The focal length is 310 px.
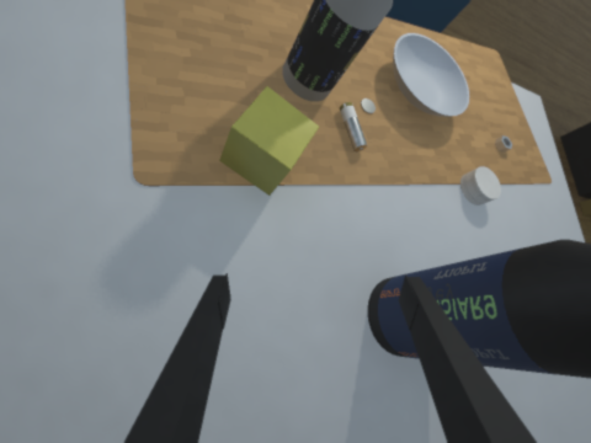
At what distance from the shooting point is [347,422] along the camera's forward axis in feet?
0.754

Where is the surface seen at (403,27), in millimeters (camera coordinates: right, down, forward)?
(151, -269, 423)

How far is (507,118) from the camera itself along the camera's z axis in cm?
45.9

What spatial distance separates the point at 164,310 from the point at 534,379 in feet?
1.226

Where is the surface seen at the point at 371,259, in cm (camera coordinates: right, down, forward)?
(7.1, 3.5, 28.4)

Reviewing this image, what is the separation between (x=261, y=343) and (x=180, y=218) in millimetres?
110

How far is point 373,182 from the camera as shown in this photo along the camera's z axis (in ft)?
1.025

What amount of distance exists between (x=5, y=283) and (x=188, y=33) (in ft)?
0.788

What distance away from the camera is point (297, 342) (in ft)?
0.767

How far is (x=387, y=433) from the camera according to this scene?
23.9cm

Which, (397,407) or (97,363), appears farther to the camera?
(397,407)

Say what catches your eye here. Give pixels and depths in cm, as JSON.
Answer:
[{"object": "nut", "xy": [504, 144], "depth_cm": 41.3}, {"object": "bottle", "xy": [554, 309], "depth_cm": 13.8}, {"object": "cylinder", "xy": [480, 186], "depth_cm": 34.5}, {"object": "bowl", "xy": [429, 76], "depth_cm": 40.2}, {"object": "cube", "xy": [267, 140], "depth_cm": 21.8}, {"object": "coin", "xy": [367, 106], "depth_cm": 34.1}]

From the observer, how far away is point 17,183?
197mm

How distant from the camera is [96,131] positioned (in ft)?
0.740

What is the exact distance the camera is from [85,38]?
0.799 ft

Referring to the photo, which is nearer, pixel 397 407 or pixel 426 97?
pixel 397 407

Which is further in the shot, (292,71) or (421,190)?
(421,190)

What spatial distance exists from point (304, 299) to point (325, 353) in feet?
0.146
